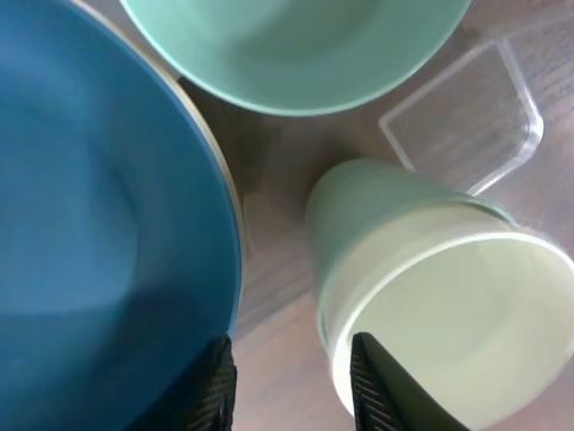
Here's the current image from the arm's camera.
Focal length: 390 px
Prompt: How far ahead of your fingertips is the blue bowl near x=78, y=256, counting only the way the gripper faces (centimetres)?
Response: Roughly 8.2 centimetres.

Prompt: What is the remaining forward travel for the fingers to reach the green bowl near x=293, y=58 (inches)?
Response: About 4.1 inches along the axis.

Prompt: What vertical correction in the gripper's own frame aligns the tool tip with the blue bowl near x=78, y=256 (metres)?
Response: You'd move 0.024 metres down.

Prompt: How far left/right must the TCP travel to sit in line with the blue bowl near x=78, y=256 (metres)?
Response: Estimate: 0.101 metres left.

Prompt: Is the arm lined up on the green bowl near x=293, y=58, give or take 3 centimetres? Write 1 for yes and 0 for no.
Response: 0

